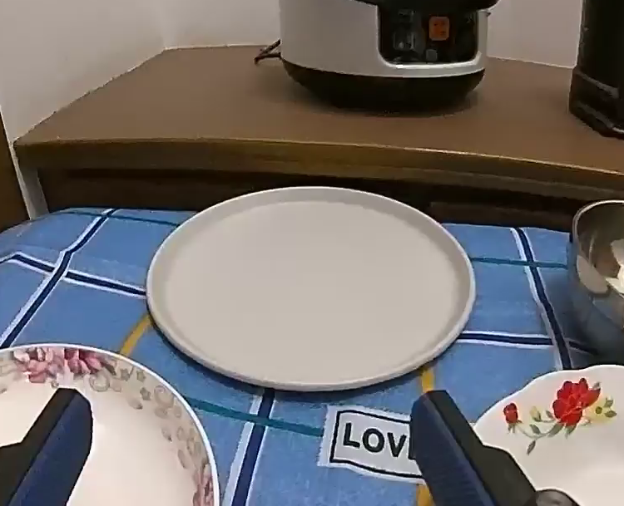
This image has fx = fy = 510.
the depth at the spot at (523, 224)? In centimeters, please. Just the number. 40
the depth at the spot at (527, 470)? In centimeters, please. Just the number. 19
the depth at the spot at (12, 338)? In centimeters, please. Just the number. 26
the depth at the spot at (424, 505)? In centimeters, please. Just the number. 19
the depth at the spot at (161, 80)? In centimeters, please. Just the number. 57
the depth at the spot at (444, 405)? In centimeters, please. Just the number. 11
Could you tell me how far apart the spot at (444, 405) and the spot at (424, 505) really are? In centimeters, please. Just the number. 11
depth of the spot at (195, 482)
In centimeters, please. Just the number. 18
